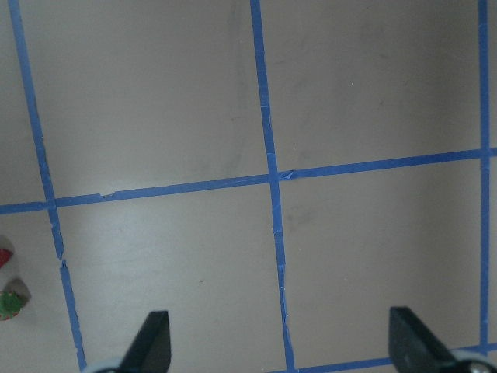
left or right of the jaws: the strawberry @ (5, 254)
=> Left.
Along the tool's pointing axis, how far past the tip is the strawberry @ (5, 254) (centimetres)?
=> 22.5 cm.
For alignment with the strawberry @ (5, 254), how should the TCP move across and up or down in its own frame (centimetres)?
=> 28.1 cm left, then 3.9 cm down.
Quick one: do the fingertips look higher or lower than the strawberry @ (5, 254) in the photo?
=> Lower.
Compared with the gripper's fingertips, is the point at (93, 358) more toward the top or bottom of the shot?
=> Bottom.
